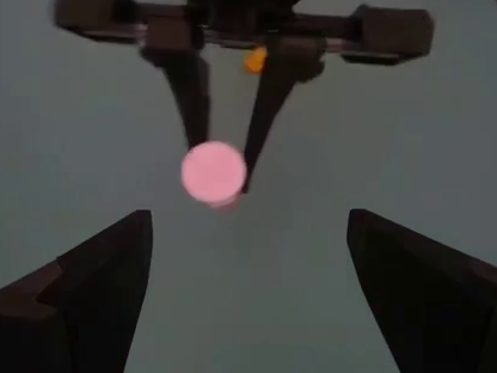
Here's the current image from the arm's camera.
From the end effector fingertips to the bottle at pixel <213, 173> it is 37 mm.
